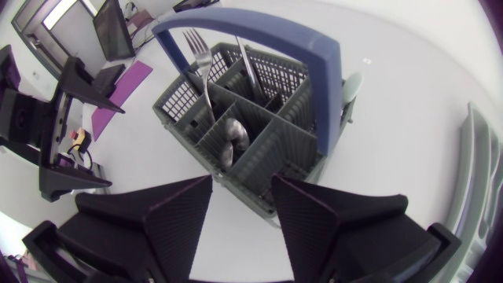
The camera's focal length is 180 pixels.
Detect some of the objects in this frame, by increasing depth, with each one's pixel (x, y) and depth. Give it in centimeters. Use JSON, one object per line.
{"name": "silver spoon", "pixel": [236, 136], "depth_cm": 15.0}
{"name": "gray cutlery basket", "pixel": [282, 133], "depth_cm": 17.7}
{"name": "silver fork", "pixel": [203, 56], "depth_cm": 20.0}
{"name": "purple desk mat", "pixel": [135, 75], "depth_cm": 59.2}
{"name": "black computer monitor", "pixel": [109, 23], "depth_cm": 61.8}

